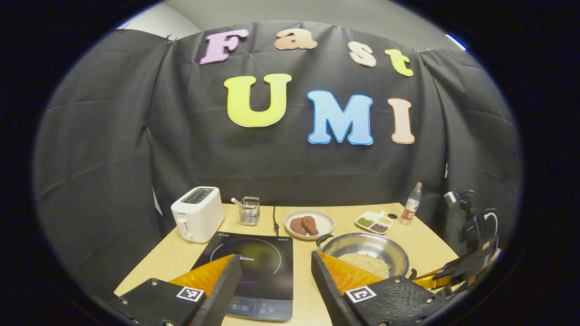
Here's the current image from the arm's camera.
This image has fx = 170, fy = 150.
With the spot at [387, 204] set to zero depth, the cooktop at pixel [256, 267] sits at -20.4 in.
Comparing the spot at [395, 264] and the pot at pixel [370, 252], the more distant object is the pot at pixel [370, 252].
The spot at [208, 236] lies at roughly 20.2 in from the camera.
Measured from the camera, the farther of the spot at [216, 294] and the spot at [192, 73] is the spot at [192, 73].
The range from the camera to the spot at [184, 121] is 30.8 in.
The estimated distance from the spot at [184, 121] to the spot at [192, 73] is 14.1 in.
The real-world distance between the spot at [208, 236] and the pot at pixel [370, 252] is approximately 23.8 in.
